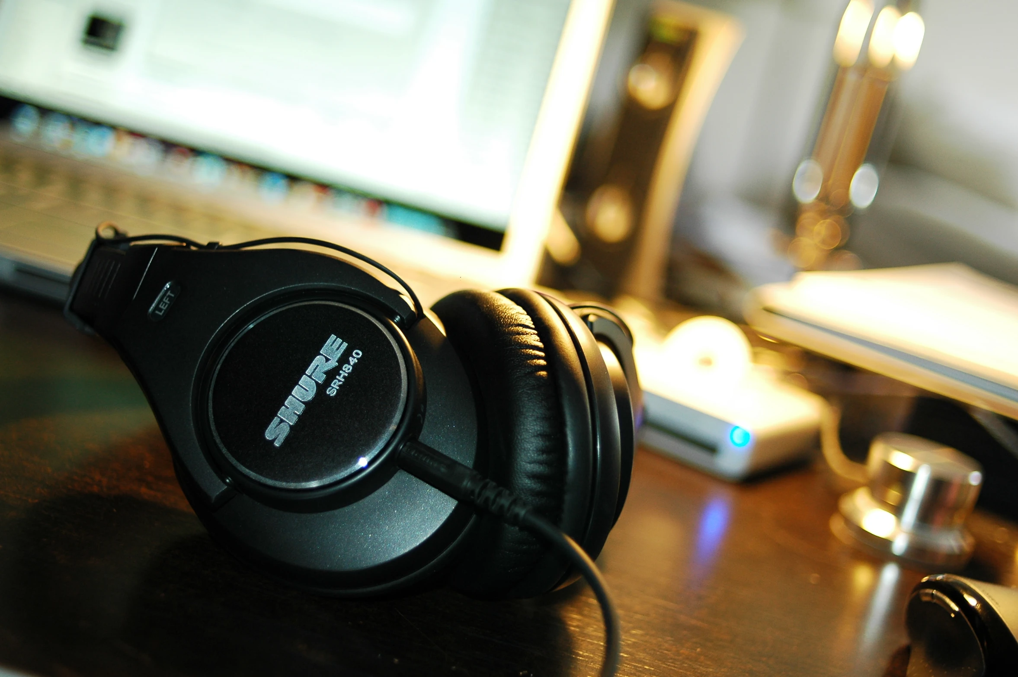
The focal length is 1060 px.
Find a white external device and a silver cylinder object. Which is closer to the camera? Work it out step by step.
White external device: at (721, 402), depth ≈ 53.5 cm
Silver cylinder object: at (913, 502), depth ≈ 48.1 cm
Comparison: 48.1 < 53.5
Closer to the camera: silver cylinder object
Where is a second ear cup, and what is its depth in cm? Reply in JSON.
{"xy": [521, 438], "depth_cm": 33.1}
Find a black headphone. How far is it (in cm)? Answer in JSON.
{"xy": [358, 398], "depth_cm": 33.2}
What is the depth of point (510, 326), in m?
0.34
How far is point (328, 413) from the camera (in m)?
0.33
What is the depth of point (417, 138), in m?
0.58
